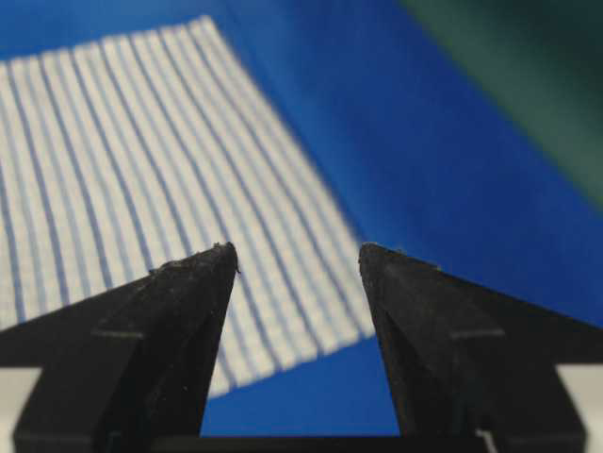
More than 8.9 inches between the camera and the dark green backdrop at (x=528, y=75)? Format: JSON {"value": true}
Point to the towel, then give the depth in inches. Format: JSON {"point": [122, 161], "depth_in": 18.2}
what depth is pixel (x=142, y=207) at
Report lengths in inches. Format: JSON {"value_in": 17.0}
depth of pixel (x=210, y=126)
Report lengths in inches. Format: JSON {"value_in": 19.3}
